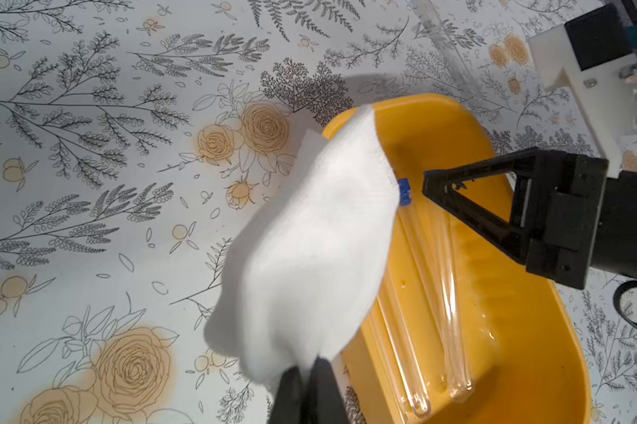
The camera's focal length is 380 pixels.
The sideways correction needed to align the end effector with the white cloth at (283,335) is 0.4 cm to the left.
